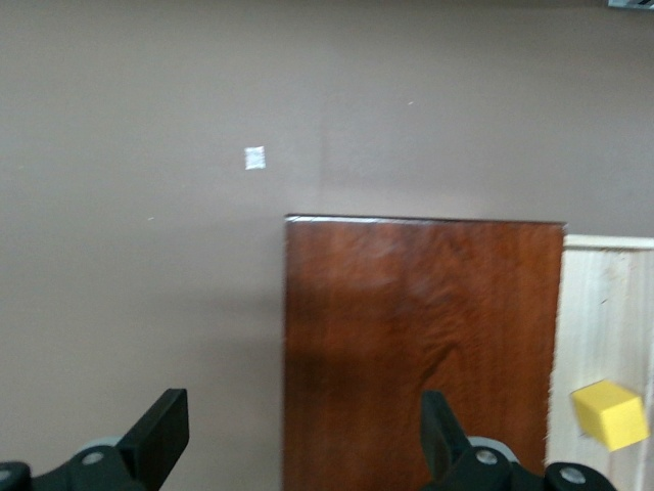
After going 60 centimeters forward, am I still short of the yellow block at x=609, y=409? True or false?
False.
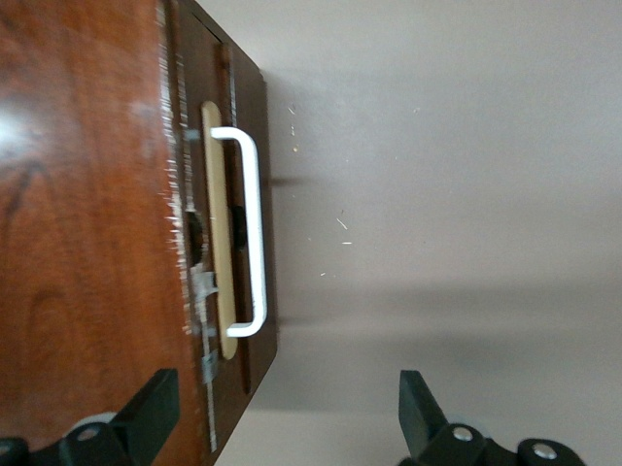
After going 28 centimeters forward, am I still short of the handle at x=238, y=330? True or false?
False.
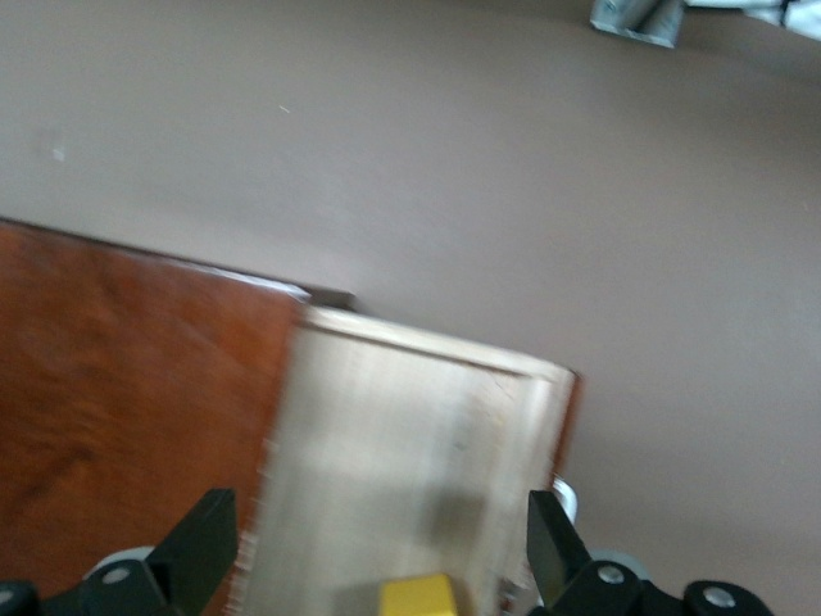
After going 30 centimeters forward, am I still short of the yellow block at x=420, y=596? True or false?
False.
